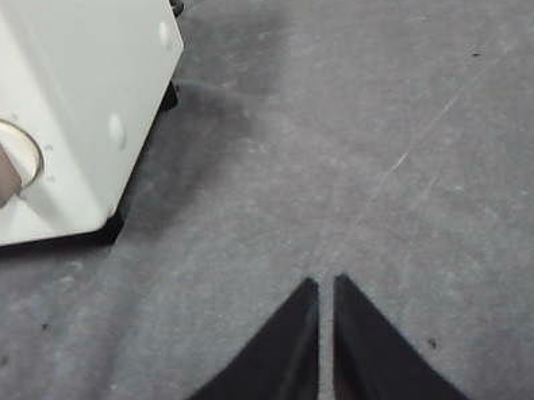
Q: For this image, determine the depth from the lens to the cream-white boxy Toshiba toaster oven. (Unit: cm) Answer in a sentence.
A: Judging by eye, the cream-white boxy Toshiba toaster oven is 25.1 centimetres from the camera.
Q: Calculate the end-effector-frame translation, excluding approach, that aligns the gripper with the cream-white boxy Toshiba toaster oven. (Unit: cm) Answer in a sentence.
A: Lining the jaws up with the cream-white boxy Toshiba toaster oven requires a translation of 12.0 centimetres to the left and 2.4 centimetres up.
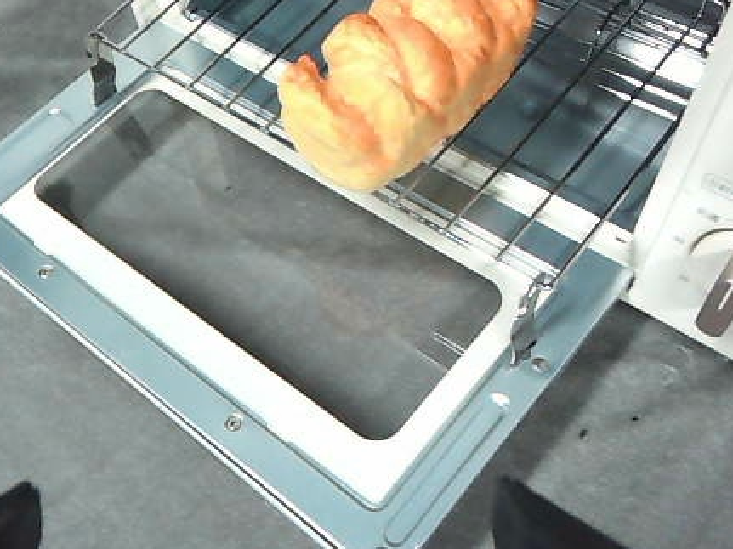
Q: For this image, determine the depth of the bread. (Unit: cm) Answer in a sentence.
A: Judging by eye, the bread is 27.0 centimetres from the camera.
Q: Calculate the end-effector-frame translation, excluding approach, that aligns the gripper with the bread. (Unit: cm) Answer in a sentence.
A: Lining the jaws up with the bread requires a translation of 5.2 centimetres to the right and 5.9 centimetres up.
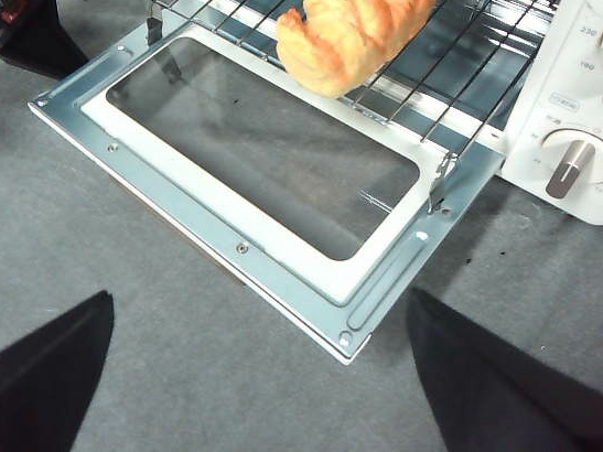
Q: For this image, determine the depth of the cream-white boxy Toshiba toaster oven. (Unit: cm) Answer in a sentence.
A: Judging by eye, the cream-white boxy Toshiba toaster oven is 35.9 centimetres from the camera.
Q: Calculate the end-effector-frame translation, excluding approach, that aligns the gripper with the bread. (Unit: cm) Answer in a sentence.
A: Lining the jaws up with the bread requires a translation of 5.7 centimetres to the right and 6.3 centimetres up.
